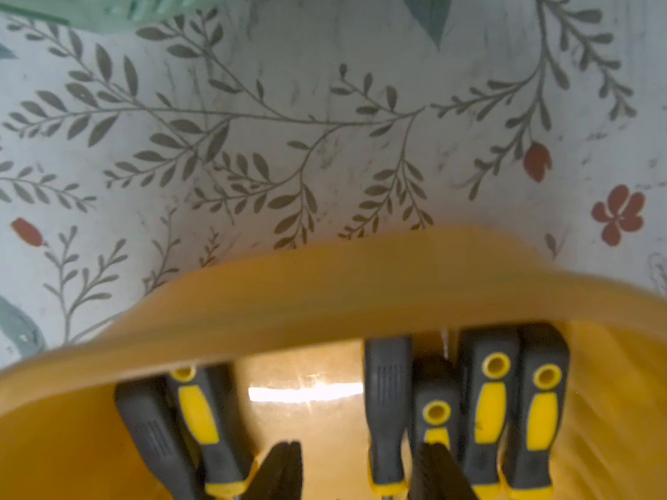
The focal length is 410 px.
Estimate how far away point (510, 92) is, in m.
0.116
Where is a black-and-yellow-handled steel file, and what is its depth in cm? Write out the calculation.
Pixel: (141, 401)
Endpoints: (146, 465), (188, 448)
Apparent size = √((188 - 146)² + (465 - 448)²) = 45 px
Real size ≈ 1.4 cm
Depth = focal length · real size / apparent size = 410 · 1.4 / 45 = 12.8 cm
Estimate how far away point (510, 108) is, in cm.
11.7
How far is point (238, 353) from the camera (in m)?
0.063
